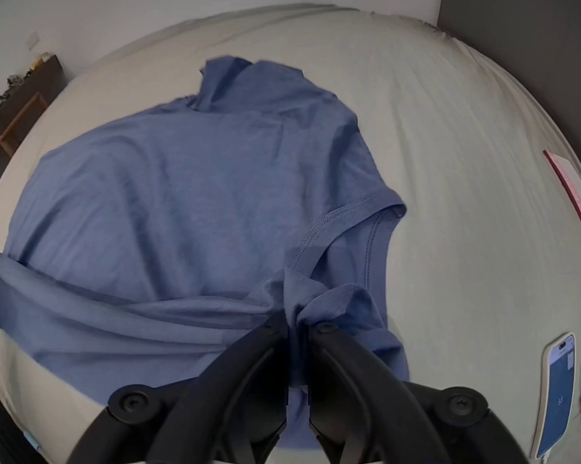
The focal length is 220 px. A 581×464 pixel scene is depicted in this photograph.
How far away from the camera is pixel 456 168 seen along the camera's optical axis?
0.199 metres

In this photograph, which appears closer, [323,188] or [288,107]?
[323,188]

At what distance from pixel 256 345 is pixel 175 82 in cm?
45.3

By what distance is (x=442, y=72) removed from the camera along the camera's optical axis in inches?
12.52

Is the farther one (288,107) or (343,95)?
(343,95)

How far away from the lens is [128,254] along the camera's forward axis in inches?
6.58

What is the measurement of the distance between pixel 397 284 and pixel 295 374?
0.103m

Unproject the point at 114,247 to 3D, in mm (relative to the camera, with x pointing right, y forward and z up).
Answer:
(-169, 172, -17)

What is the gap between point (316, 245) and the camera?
16.0 centimetres

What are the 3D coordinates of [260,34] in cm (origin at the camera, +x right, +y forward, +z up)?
(-8.5, 42.7, 51.5)

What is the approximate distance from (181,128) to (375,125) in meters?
0.233

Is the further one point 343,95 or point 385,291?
point 343,95

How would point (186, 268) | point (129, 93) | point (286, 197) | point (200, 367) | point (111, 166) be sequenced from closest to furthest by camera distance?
point (200, 367)
point (186, 268)
point (286, 197)
point (111, 166)
point (129, 93)

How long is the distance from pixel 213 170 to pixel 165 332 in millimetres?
148

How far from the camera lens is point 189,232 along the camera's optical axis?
177 mm

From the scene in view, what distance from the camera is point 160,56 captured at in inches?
16.99

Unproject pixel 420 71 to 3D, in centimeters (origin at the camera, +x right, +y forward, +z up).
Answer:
(25.2, 31.0, 31.2)

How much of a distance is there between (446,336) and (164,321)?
0.216m

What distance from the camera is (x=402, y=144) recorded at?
216mm

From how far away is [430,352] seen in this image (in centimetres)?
12.9

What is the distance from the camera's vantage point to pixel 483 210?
17.5 cm

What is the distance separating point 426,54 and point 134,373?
763mm

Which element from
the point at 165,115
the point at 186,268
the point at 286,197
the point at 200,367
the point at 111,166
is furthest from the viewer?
the point at 165,115
